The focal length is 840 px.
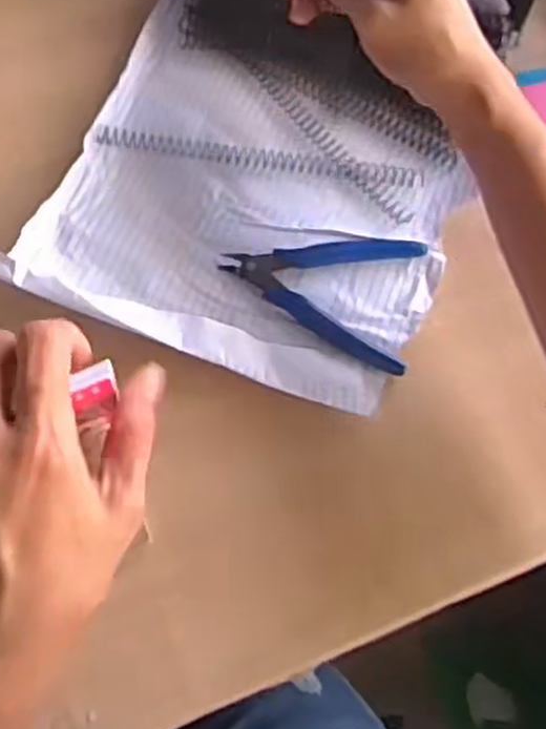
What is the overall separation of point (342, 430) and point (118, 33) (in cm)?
31.4

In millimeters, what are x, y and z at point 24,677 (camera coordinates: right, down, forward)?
(-88, 110, 304)

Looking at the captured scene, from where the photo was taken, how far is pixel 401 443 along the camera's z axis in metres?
0.497

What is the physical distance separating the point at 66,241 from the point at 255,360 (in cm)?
13.3

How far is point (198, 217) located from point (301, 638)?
0.249 m

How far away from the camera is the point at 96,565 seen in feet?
1.018

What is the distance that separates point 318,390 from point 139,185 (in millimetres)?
171

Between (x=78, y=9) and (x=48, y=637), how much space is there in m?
0.433

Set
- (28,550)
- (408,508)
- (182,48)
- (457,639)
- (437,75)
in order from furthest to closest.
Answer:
1. (457,639)
2. (182,48)
3. (408,508)
4. (437,75)
5. (28,550)

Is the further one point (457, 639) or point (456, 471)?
point (457, 639)

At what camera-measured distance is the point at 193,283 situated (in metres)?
0.500

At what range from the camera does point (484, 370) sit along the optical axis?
0.518m

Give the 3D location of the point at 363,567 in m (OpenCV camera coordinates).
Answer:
(0.049, 0.110, 0.479)

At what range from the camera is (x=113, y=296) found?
0.478m

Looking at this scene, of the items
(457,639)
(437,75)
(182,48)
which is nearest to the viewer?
(437,75)

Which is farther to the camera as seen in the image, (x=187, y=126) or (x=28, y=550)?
(x=187, y=126)

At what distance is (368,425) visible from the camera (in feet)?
1.621

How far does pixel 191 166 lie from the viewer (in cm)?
53.2

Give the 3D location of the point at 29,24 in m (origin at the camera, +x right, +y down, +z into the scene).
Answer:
(-0.169, -0.237, 0.556)

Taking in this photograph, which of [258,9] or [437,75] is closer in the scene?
[437,75]

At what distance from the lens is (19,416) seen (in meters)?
0.290

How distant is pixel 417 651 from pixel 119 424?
120.7cm

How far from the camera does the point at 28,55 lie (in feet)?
1.813
